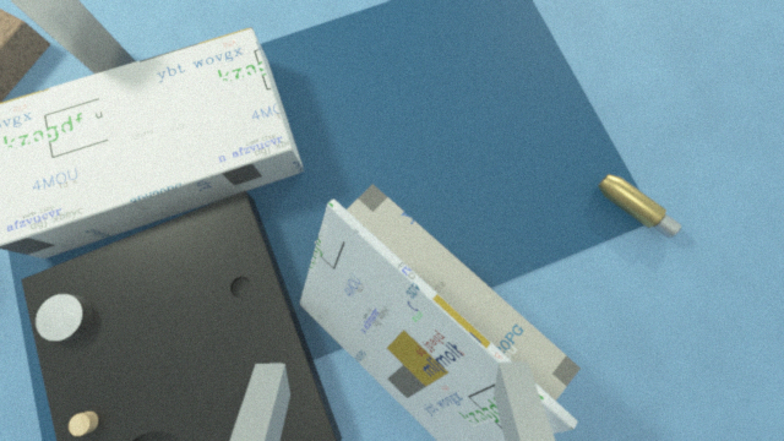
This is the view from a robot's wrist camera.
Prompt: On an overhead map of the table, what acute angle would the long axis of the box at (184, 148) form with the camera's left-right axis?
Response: about 20°

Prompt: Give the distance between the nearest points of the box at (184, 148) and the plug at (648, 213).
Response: about 19 cm

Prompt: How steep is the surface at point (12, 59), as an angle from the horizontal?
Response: about 90°

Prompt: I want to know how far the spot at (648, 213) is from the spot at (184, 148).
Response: about 28 cm

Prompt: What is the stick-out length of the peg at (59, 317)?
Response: about 1 cm

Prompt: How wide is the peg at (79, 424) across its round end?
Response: about 1 cm

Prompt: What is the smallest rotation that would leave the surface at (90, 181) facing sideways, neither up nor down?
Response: about 90°

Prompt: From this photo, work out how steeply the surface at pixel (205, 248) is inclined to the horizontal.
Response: about 0°

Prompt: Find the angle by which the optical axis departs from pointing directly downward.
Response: about 14°

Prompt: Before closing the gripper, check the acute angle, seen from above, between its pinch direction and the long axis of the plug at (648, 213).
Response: about 40°

